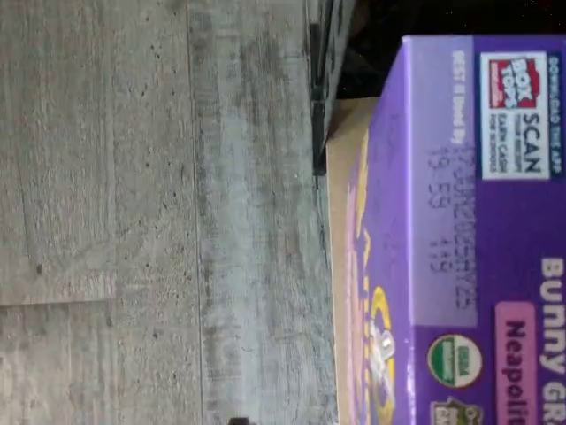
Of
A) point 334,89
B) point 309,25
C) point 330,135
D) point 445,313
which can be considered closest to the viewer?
point 445,313

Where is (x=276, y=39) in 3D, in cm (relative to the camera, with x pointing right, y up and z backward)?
(-1.0, 13.2, -38.9)

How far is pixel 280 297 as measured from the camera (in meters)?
0.373

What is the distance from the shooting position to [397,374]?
11.2 cm

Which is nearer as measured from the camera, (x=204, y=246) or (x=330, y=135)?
(x=330, y=135)

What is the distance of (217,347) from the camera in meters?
0.369

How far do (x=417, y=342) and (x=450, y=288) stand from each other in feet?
0.039

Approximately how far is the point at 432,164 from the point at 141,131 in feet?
1.029

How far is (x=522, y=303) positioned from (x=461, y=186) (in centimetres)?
2.4

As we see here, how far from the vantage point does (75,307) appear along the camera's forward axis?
37.1 cm

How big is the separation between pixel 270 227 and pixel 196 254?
0.055m

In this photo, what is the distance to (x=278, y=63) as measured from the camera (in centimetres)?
38.7

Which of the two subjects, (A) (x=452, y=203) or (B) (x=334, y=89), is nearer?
(A) (x=452, y=203)

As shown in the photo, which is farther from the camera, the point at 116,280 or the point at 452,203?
the point at 116,280

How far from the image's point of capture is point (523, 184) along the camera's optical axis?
0.333 ft

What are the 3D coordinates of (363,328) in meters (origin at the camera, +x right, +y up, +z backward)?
(0.023, -0.034, -0.169)

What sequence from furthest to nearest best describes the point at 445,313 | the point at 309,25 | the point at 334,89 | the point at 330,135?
1. the point at 309,25
2. the point at 330,135
3. the point at 334,89
4. the point at 445,313

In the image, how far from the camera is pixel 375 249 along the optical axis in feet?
0.467

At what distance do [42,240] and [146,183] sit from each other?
0.081 meters

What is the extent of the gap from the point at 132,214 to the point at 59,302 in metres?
0.077

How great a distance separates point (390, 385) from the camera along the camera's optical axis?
0.390 ft

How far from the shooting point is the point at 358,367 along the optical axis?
0.619ft

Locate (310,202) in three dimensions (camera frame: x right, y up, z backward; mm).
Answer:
(14, 14, -379)
